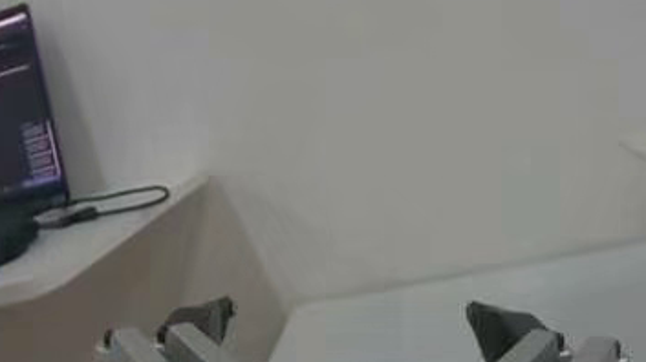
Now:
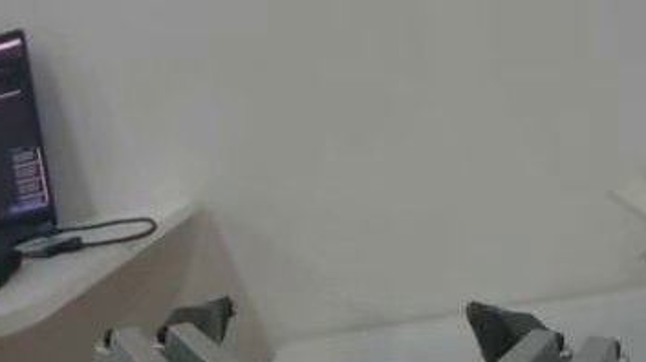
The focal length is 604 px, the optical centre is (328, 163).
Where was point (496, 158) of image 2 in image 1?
[503, 117]
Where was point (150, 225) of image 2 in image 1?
[163, 193]
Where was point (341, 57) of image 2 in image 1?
[346, 21]
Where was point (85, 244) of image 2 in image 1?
[99, 213]
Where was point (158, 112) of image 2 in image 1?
[165, 82]
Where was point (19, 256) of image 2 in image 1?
[36, 227]
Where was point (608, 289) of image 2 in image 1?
[616, 244]
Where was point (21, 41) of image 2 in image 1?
[25, 15]
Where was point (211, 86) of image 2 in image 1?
[217, 55]
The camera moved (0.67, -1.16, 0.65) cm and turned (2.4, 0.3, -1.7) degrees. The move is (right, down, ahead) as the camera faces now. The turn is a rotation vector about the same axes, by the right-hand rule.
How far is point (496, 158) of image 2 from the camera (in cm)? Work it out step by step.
Same point in image 1: (503, 117)
Lens distortion: small
Without the rotation = (503, 117) rotated by (-2.4, -0.3, 1.7) degrees = (500, 148)
Parallax in y = 148 - 158 = -10 px
Pixels from centre = 148 - 163 = -15 px
Depth = (focal length * move down - pixels from centre * move ahead) / parallax = (604 * (-1.16) - (-15) * 0.65) / (-10) = (-700.64 - (-9.75)) / (-10) = -690.89 / (-10) = 69.1 cm
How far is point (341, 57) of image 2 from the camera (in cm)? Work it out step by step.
Same point in image 1: (346, 21)
Lens distortion: small
Without the rotation = (346, 21) rotated by (-2.4, -0.3, 1.7) degrees = (346, 48)
Parallax in y = 48 - 57 = -9 px, too small to triangulate
Depth by eye ≈ 70.8 cm
